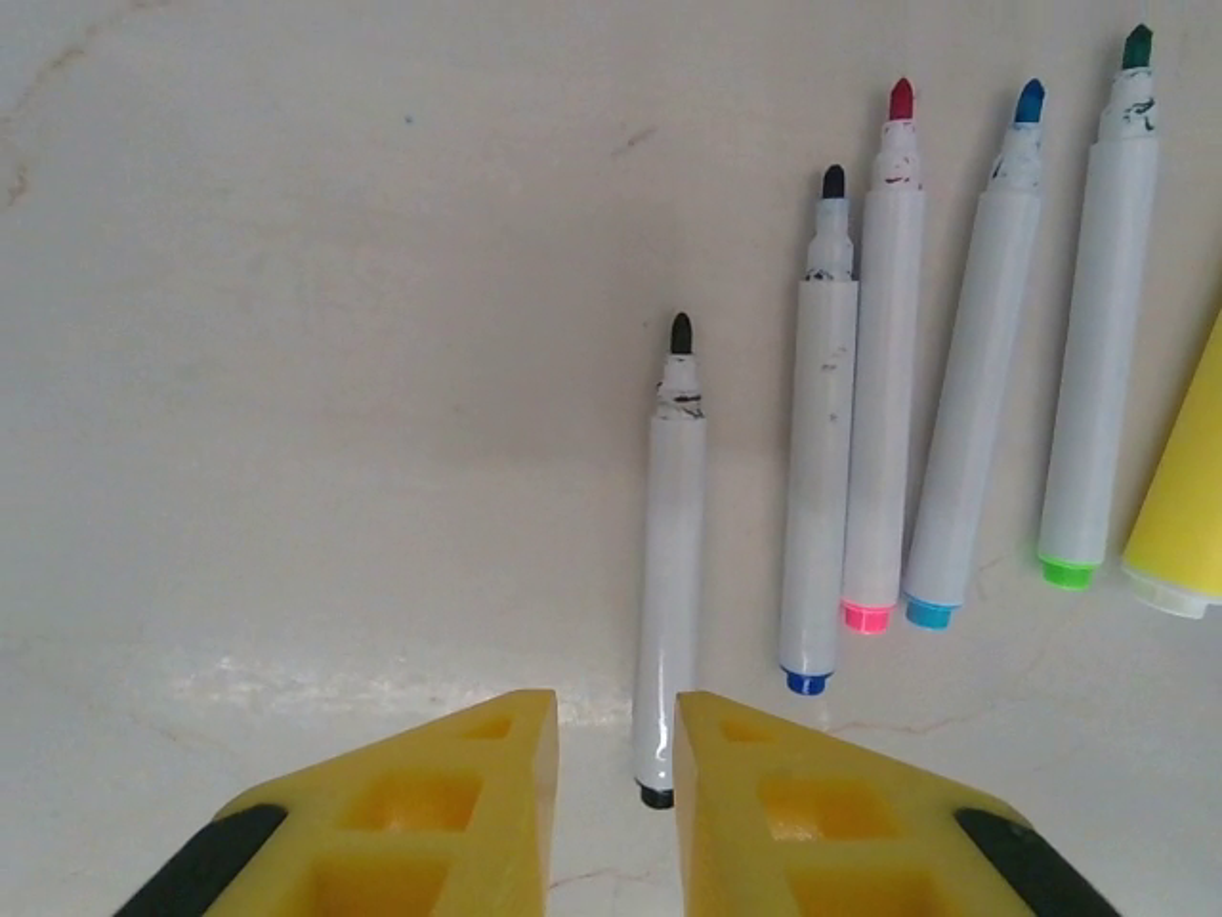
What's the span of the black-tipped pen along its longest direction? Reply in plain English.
It's 8.8 cm long.
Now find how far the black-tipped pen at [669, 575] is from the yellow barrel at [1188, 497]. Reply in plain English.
It's about 8.6 cm.
